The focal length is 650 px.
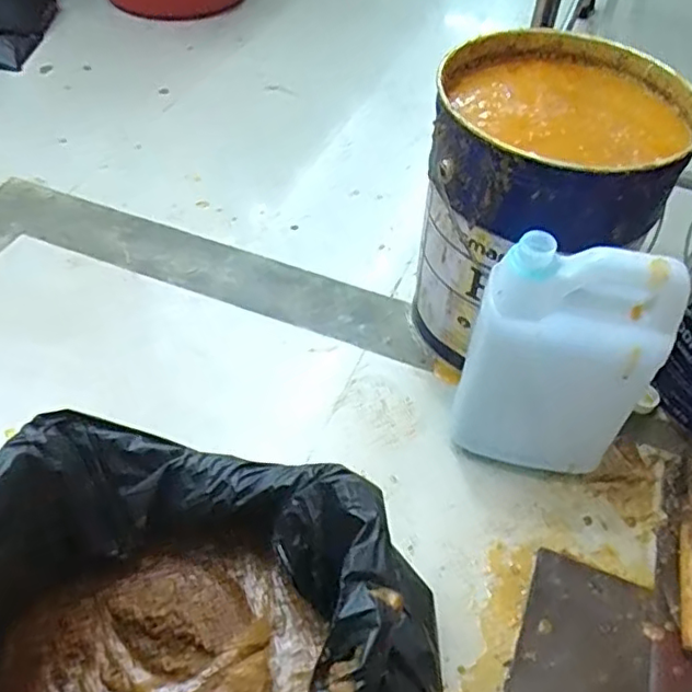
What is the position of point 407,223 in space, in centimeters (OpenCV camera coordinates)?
(11.2, -22.0, 116.2)

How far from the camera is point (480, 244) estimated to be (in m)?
0.75

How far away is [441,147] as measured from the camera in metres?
0.72

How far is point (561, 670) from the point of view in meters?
0.66

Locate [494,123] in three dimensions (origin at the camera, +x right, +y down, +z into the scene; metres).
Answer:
(0.166, -0.249, 0.717)

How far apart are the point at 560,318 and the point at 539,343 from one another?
0.03 metres

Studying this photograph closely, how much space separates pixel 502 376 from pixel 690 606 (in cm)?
31.7

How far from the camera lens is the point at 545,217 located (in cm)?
67.1

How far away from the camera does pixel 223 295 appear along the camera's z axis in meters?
1.02

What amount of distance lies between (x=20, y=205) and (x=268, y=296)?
1.592ft

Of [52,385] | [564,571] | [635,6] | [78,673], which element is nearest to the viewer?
[78,673]

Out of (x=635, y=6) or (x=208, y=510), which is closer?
(x=208, y=510)

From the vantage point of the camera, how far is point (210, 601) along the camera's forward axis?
61.3cm

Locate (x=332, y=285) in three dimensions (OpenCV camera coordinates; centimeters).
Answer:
(-2.1, -9.7, 103.3)

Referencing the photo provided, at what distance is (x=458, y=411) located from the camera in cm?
83.2

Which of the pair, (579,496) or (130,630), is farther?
(579,496)

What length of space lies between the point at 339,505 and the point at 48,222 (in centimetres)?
84.5

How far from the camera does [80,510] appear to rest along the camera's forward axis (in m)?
0.55

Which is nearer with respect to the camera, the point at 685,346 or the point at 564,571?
the point at 564,571

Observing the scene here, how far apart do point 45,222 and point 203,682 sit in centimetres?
84.5

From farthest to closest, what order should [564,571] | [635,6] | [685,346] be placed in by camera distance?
[635,6] → [685,346] → [564,571]

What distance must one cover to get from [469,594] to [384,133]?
912mm

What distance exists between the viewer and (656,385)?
2.877ft
